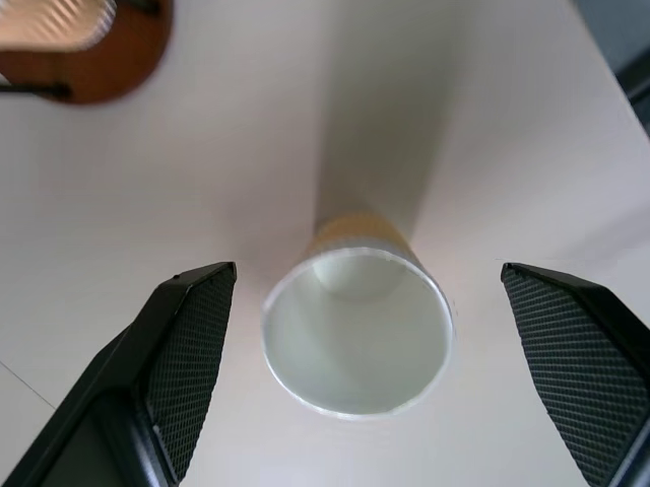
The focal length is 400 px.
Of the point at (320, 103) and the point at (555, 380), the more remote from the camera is the point at (320, 103).
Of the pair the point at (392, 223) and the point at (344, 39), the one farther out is the point at (392, 223).
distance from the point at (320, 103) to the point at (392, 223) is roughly 3.0 inches
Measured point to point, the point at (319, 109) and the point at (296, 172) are 1.4 inches apart.
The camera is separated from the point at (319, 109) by 8.3 inches.
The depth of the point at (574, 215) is 8.7 inches.
